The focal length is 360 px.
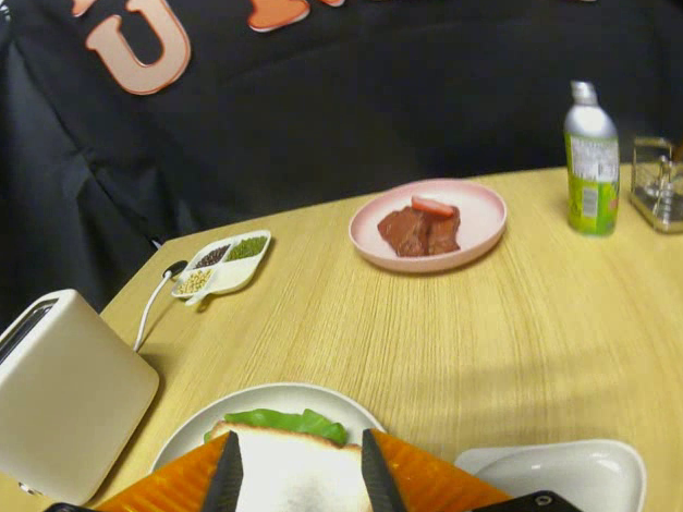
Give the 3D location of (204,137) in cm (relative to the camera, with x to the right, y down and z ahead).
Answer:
(-29.6, -31.2, 72.0)

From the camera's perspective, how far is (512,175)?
1.764 ft

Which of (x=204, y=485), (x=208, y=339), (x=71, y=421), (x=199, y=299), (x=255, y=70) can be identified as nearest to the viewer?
(x=204, y=485)

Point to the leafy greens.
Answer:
[288,423]

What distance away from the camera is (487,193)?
456 millimetres

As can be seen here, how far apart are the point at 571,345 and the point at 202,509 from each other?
283 millimetres

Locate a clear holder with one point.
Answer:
[666, 181]

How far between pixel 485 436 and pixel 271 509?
0.153m

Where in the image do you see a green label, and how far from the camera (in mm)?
[592,174], 292 mm

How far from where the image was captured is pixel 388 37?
19.03 inches

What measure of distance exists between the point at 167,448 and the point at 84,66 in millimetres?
1043

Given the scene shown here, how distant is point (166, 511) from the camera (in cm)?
6.5

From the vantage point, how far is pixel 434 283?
366 mm

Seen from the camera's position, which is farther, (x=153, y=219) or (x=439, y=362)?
(x=153, y=219)

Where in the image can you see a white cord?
(143, 324)

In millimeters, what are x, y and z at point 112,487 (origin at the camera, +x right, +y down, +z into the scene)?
(-221, 259, 224)

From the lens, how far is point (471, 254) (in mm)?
362

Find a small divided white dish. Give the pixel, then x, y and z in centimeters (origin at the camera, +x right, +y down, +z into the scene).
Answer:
[222,266], at (-18.1, 1.6, 52.6)

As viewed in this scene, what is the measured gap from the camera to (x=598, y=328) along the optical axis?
0.788ft

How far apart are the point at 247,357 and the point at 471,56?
603 millimetres

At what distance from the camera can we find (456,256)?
36.1cm

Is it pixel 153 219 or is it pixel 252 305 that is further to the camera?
pixel 153 219

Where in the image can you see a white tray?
[571, 474]
